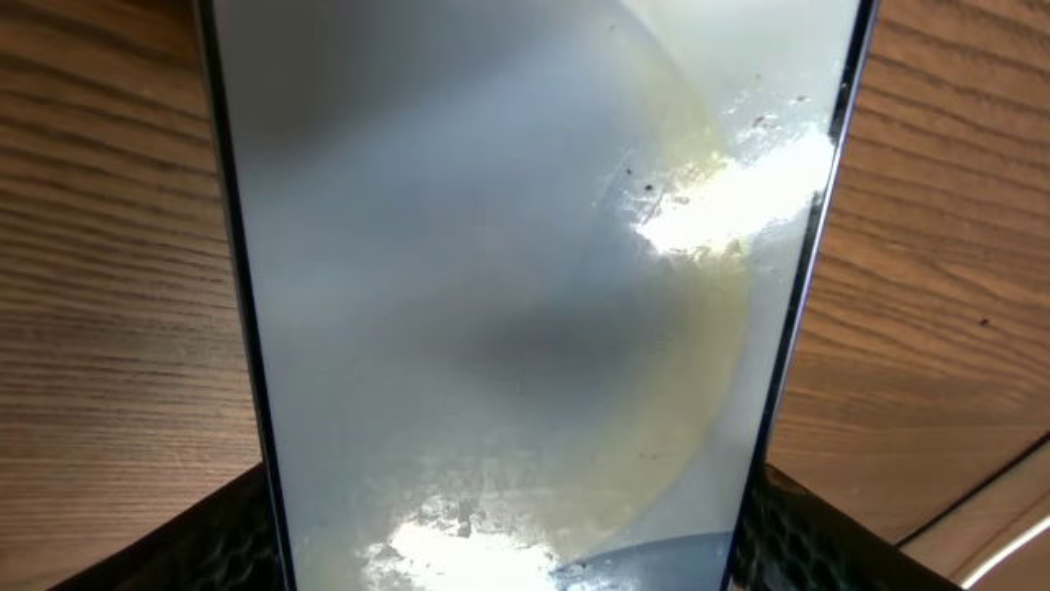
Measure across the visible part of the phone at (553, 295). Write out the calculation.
Physical size ≈ 7.3 cm
Opposite edges: (240, 295), (804, 295)
Size in the image = 804 − 240 = 564 px
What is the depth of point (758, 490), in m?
0.086
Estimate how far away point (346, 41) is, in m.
0.055
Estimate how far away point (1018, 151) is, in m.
0.188
